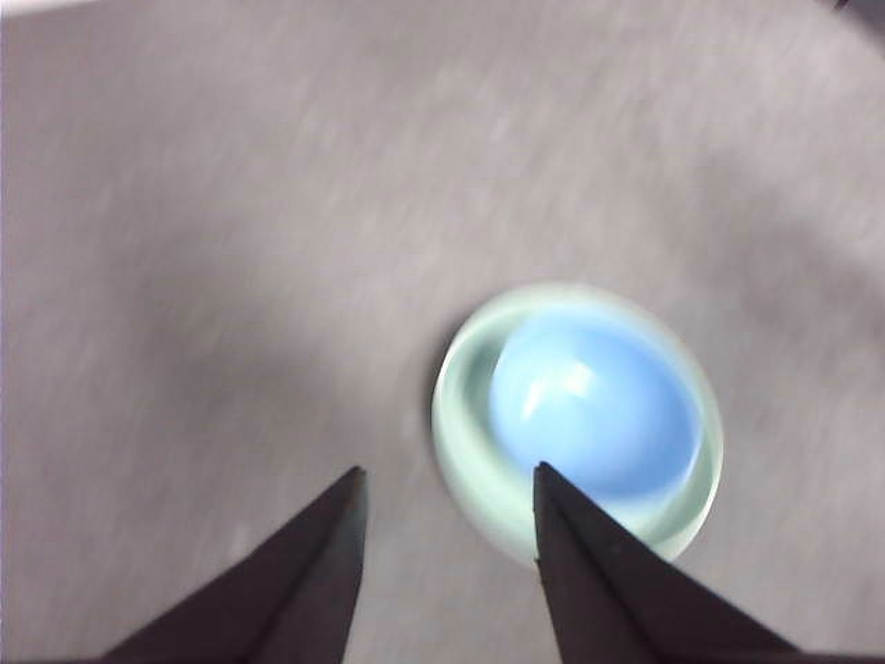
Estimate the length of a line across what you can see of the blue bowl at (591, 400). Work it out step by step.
Actual span ≈ 14.2 cm
Edges: (496, 363), (700, 446)
Span in pixels = sqrt((700 - 496)^2 + (446 - 363)^2) = 220 px
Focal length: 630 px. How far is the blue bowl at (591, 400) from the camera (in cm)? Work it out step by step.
Distance from the camera = focal length * actual span / span in pixels = 630 * 14.2 / 220 = 40.7 cm
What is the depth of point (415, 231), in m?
0.50
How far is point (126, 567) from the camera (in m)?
0.35
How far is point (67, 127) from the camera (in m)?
0.47
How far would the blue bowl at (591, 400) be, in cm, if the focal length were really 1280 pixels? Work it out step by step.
Distance from the camera = focal length * actual span / span in pixels = 1280 * 14.2 / 220 = 82.6 cm
